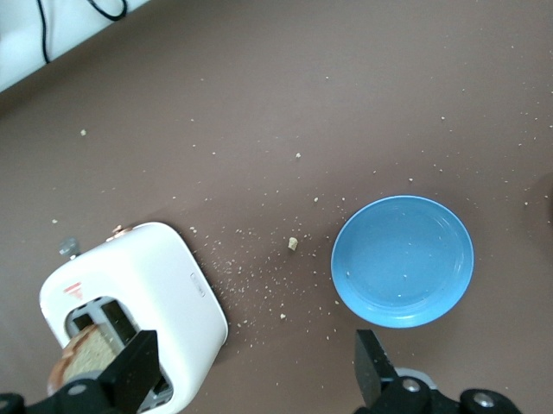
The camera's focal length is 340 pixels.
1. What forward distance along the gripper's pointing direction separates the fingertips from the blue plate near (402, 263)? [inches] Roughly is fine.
13 inches
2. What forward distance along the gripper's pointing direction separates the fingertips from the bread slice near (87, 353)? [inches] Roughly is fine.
7 inches
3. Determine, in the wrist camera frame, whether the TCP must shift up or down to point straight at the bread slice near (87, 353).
down
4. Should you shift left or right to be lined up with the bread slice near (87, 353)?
left
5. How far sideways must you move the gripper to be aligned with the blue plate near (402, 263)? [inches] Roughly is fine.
right by 8 inches
